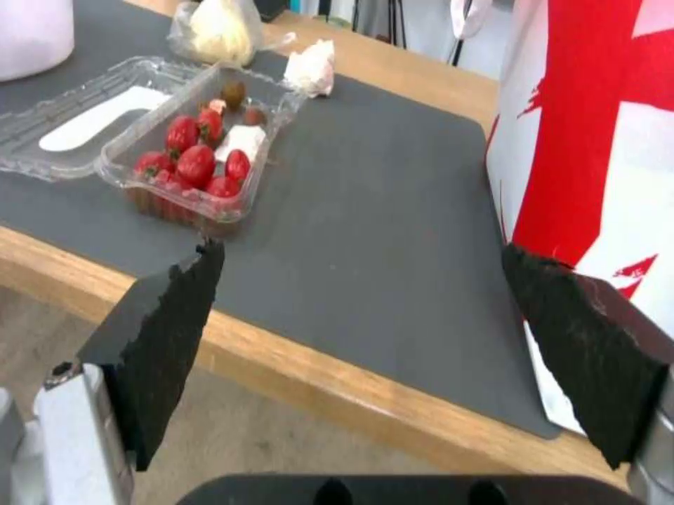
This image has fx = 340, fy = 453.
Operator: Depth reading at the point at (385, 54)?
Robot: 67.1 centimetres.
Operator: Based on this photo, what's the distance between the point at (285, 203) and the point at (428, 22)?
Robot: 306.6 centimetres.
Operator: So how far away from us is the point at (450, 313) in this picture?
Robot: 25.2 centimetres.
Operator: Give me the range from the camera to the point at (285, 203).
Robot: 29.4 centimetres.
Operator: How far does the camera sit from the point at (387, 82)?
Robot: 56.6 centimetres.
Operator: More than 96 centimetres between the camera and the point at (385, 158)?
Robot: No.
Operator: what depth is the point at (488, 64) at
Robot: 285.3 centimetres.
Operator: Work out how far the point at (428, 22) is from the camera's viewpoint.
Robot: 287.8 centimetres.
